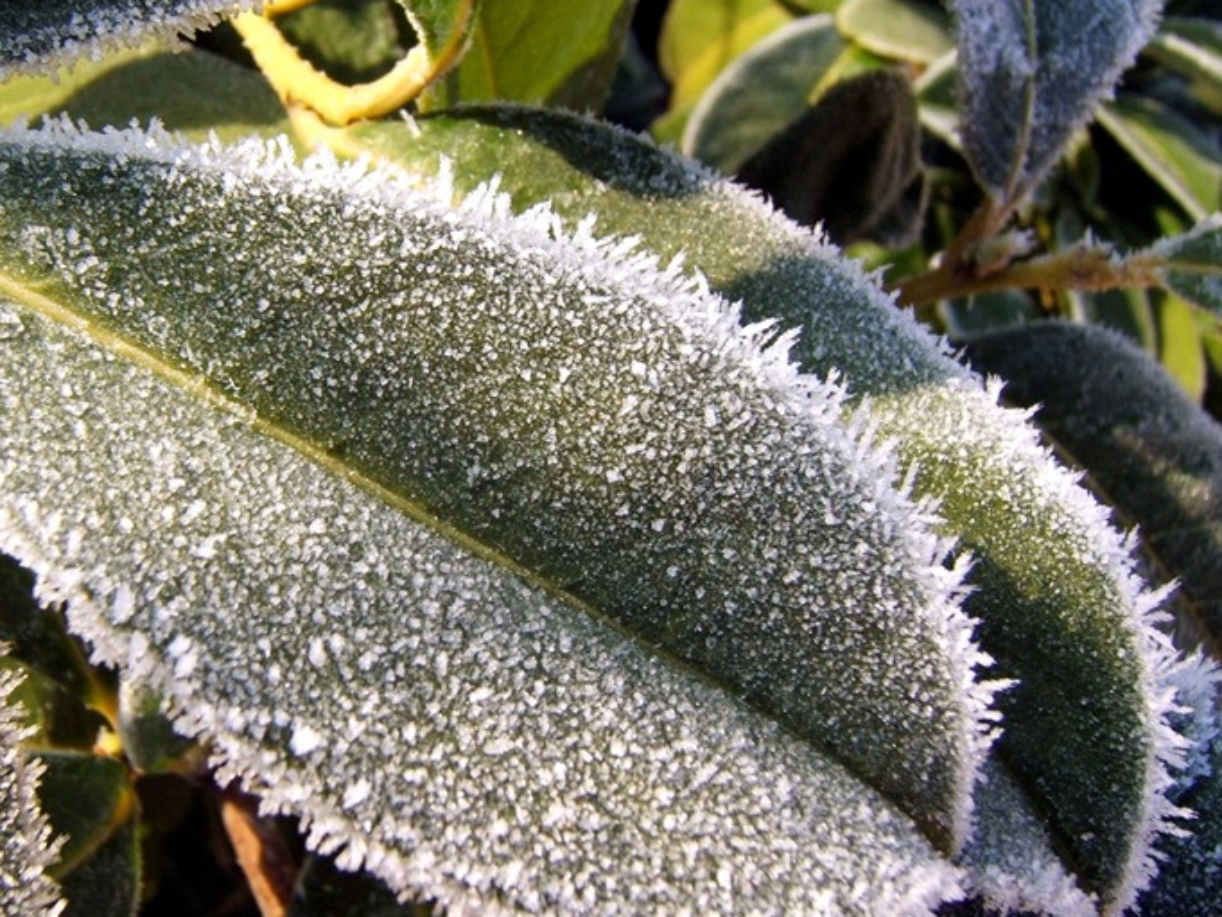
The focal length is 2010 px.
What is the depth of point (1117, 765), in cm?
15.1
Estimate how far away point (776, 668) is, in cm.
13.7
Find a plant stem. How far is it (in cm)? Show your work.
Pixel: (1036, 275)
Opposite edges: (894, 289), (1154, 264)
Size in the image = √((1154 - 894)² + (289 - 264)²) = 261 px
Physical size ≈ 2.8 cm
Depth = focal length · physical size / size in the image = 2010 · 2.8 / 261 = 21.6 cm
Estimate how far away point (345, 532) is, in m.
0.14
